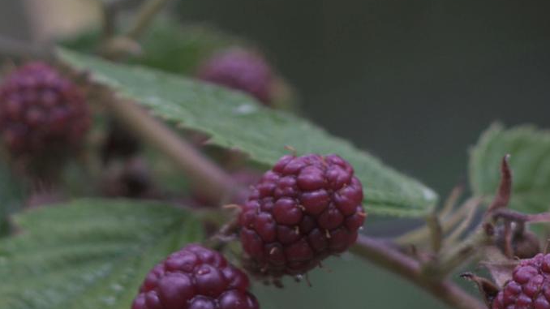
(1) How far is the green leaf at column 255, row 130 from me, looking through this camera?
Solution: 16.6 centimetres
